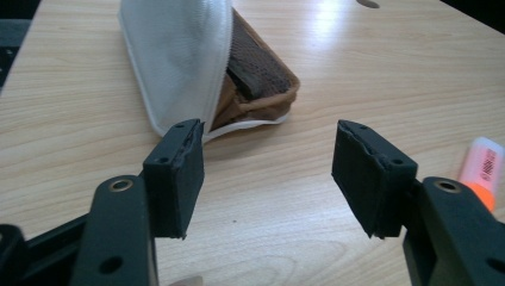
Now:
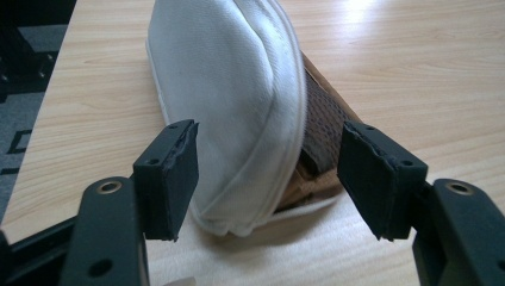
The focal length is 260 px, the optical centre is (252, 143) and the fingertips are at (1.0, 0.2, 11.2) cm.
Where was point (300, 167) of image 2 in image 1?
[237, 91]
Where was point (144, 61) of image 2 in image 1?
[116, 32]
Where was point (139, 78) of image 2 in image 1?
[111, 43]
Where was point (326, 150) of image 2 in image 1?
[258, 81]
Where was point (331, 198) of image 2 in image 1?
[267, 120]
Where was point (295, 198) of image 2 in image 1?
[233, 114]
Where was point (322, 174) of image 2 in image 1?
[256, 99]
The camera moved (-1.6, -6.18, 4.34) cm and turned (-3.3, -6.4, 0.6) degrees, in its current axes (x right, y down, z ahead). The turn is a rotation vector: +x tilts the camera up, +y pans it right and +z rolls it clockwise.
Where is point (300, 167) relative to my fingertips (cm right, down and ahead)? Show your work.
Match in image 1: (237, 91)
Lens distortion: small
Without the rotation = (237, 91) rotated by (3.3, 6.4, -0.6) degrees = (265, 75)
Parallax in y = 75 - 167 = -92 px
Pixels from centre = 75 - 143 = -68 px
Depth = (focal length × move down - pixels from centre × move ahead) / parallax = (260 × (-6.18) - (-68) × 4.34) / (-92) = (-1606.8 - (-295.12)) / (-92) = -1311.68 / (-92) = 14.3 cm
Right of the camera = (x - centre x) × depth / focal length = (300 - 252) × 14.3 / 260 = 2.6 cm
Down from the camera = (y - centre y) × depth / focal length = (167 - 143) × 14.3 / 260 = 1.3 cm
From the fingertips = (right, down, depth) - fingertips = (2.6, 1.3, 14.3) - (1.0, 0.2, 11.2) = (1.6, 1.1, 3.1) cm
Would the fingertips close on that exact spot? no
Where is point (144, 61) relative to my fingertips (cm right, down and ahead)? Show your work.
Match in image 1: (116, 32)
Lens distortion: small
Without the rotation = (116, 32) rotated by (3.3, 6.4, -0.6) degrees = (147, 21)
Parallax in y = 21 - 61 = -40 px
Pixels from centre = 21 - 143 = -122 px
Depth = (focal length × move down - pixels from centre × move ahead) / parallax = (260 × (-6.18) - (-122) × 4.34) / (-40) = (-1606.8 - (-529.48)) / (-40) = -1077.32 / (-40) = 26.9 cm
Right of the camera = (x - centre x) × depth / focal length = (144 - 252) × 26.9 / 260 = -11.2 cm
Down from the camera = (y - centre y) × depth / focal length = (61 - 143) × 26.9 / 260 = -8.5 cm
From the fingertips = (right, down, depth) - fingertips = (-11.2, -8.5, 26.9) - (1.0, 0.2, 11.2) = (-12.2, -8.7, 15.7) cm
Would the fingertips close on that exact spot? no
